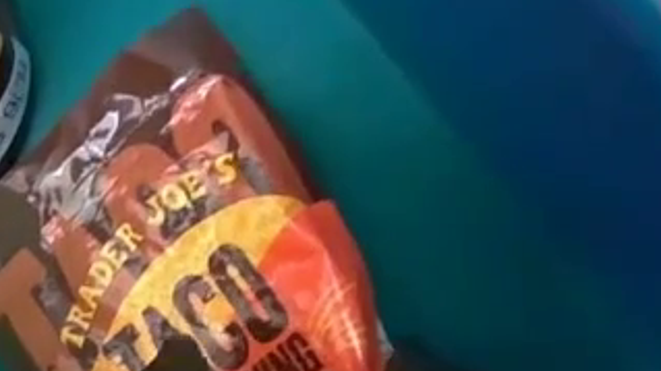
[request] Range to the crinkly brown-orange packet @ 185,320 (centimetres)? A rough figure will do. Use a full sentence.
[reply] The camera is separated from the crinkly brown-orange packet @ 185,320 by 11 cm.
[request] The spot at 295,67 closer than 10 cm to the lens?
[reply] nope
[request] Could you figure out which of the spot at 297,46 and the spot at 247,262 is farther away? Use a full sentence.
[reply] Between the spot at 247,262 and the spot at 297,46, the one that lies farther from the camera is the spot at 297,46.
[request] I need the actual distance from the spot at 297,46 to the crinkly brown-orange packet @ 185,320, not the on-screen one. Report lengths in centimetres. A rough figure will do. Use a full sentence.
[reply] Between the spot at 297,46 and the crinkly brown-orange packet @ 185,320, the distance is 6 cm.
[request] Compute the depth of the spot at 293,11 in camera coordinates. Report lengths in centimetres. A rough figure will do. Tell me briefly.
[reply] The depth of the spot at 293,11 is 13 cm.
